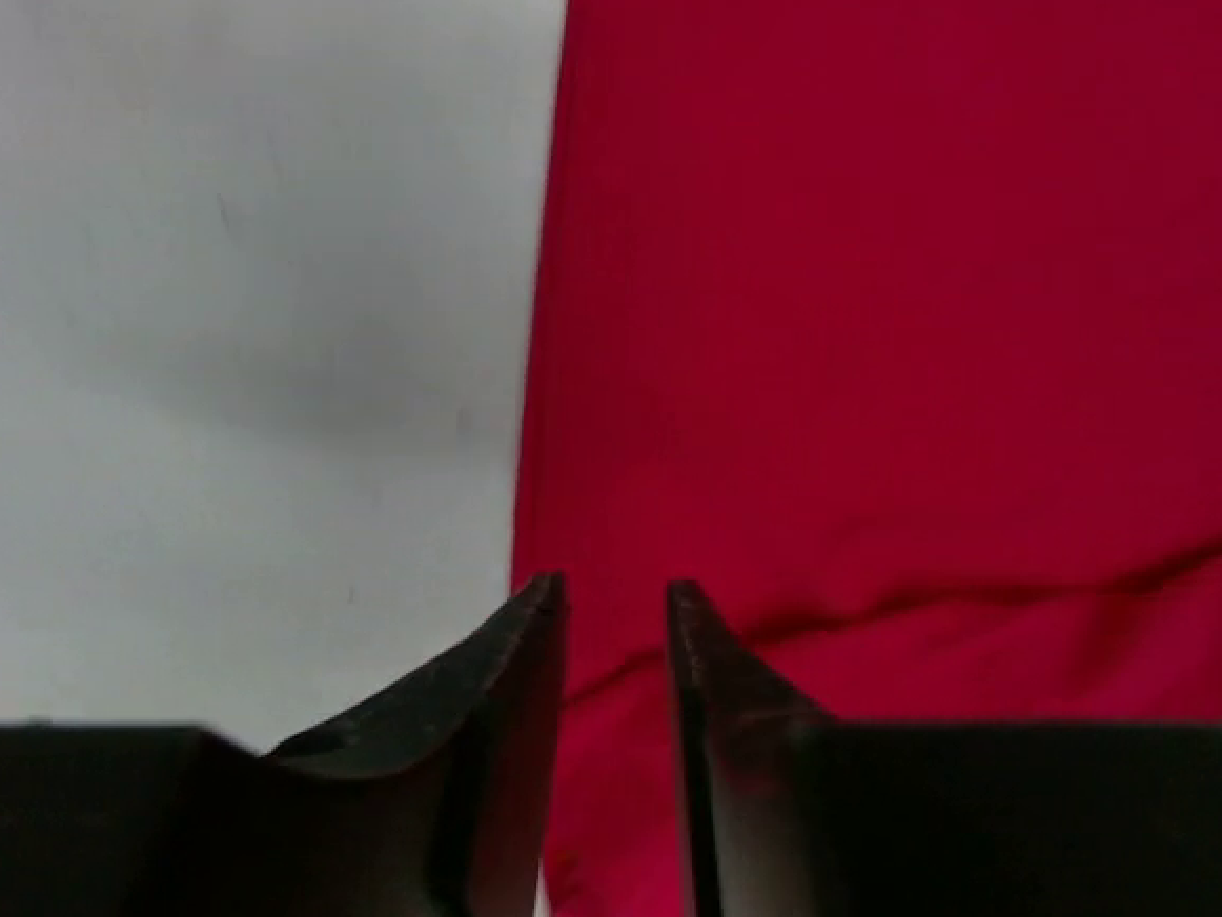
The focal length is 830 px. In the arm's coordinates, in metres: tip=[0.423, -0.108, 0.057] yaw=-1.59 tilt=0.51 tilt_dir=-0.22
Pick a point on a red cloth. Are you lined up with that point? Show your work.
Red cloth: at (932, 348)
Spot straight below the gripper: (599, 506)
Offset right in the picture: about 0.073 m
Offset up in the picture: about 0.035 m
Picture right, in the arm's axes = (cos(yaw), sin(yaw)) = (cos(-1.59), sin(-1.59)) = (-0.019, -1.000)
Picture up, in the arm's axes = (-sin(yaw), cos(yaw)) = (1.000, -0.019)
Move = offset right * picture right + offset up * picture up = 0.073 * (-0.019, -1.000) + 0.035 * (1.000, -0.019) = (0.034, -0.074) m
New position = tip + move = (0.423, -0.108) + (0.034, -0.074) = (0.457, -0.182) m
Distance to move = sqrt(0.034^2 + (-0.074)^2) = 0.081 m
Lined up (within 0.02 m)? 0.081 >= 0.02, so no
